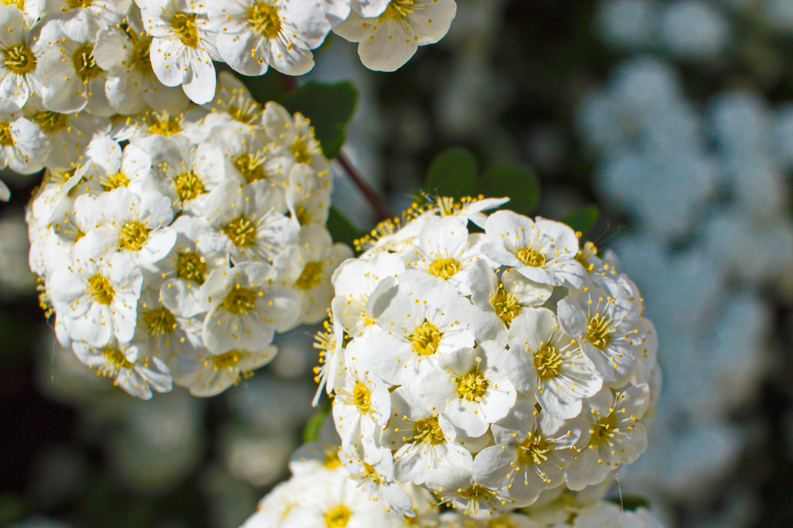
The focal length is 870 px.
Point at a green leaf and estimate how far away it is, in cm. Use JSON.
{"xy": [324, 111], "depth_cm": 11.3}
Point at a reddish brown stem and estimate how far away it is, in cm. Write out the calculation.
Position in the image: (350, 166)
Edge pixels: (280, 73), (386, 217)
Size in pixels = √((386 - 280)² + (217 - 73)²) = 179 px
Physical size ≈ 2.5 cm
Distance from the camera = focal length · physical size / size in pixels = 870 · 2.5 / 179 = 12.2 cm
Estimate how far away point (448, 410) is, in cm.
8.6
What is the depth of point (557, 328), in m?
0.090
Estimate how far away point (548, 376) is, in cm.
8.9
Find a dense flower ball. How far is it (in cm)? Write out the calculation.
Position in the image: (487, 358)
Edge pixels: (332, 315), (653, 403)
Size in pixels = √((653 - 332)² + (403 - 315)²) = 333 px
Physical size ≈ 3.5 cm
Distance from the camera = focal length · physical size / size in pixels = 870 · 3.5 / 333 = 9.1 cm
